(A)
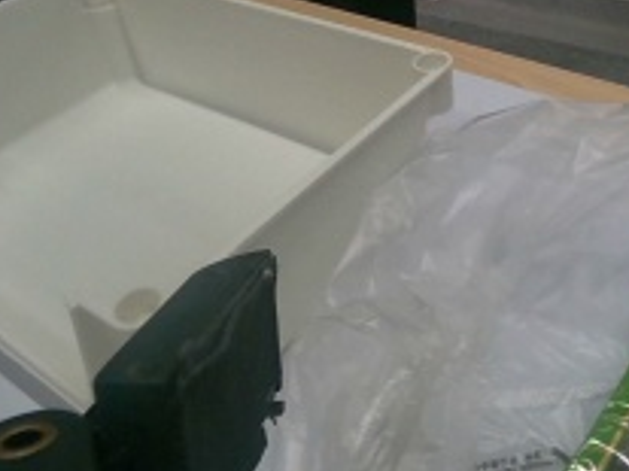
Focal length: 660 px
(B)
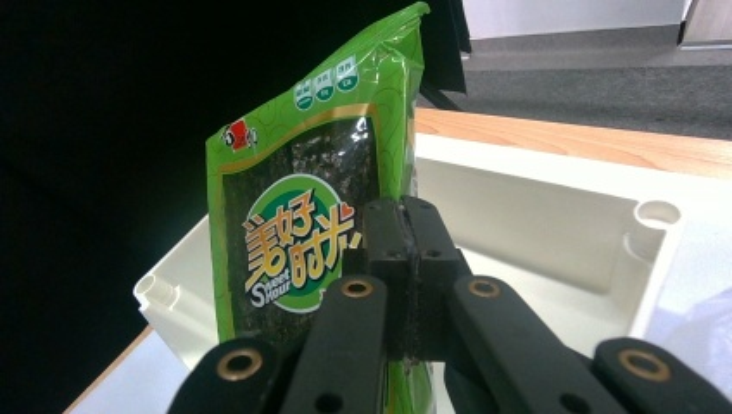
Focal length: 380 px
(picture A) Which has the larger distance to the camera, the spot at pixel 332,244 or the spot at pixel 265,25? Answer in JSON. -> {"result": "spot at pixel 265,25"}
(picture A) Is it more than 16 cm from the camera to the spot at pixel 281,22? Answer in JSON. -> {"result": true}
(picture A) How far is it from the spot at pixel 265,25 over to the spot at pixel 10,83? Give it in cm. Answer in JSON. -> {"result_cm": 18.1}
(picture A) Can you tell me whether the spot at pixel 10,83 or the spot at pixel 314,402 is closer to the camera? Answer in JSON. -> {"result": "spot at pixel 314,402"}
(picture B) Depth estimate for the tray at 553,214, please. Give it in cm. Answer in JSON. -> {"result_cm": 21.3}
